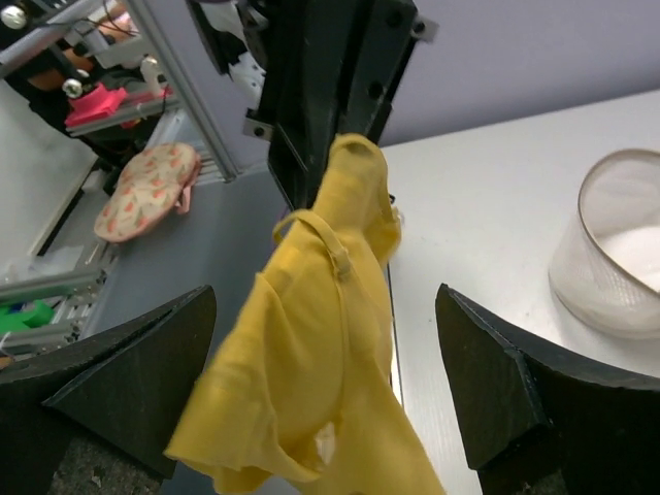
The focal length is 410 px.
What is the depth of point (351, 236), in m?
0.17
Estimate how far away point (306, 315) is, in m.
0.15
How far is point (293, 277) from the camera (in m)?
0.14
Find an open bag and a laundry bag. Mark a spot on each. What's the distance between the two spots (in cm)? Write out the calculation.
Open bag: pixel (608, 258), depth ≈ 38.5 cm
Laundry bag: pixel (608, 278), depth ≈ 39.4 cm
Difference across the image ≈ 2.1 cm
Depth difference = 39.4 - 38.5 = 0.9 cm
Distance = √(difference across the image² + depth difference²) = √(2.1² + 0.9²) = 2.3 cm
